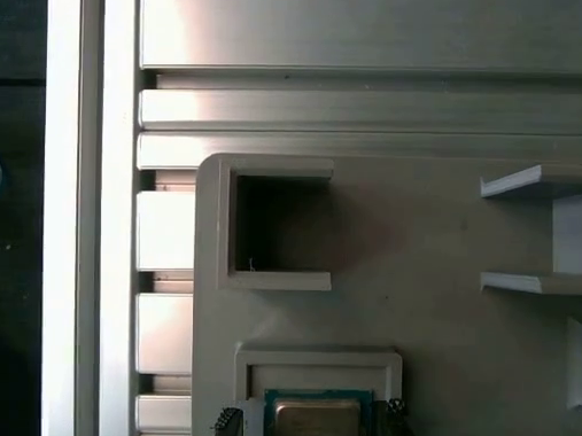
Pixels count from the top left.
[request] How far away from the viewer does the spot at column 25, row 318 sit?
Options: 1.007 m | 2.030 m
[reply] 1.007 m
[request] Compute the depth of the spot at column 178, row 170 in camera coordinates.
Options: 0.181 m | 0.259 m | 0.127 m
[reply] 0.181 m
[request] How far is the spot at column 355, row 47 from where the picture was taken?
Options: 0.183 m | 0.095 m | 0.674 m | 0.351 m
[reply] 0.183 m
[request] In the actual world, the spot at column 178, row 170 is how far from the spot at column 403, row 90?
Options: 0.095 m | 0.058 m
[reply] 0.095 m
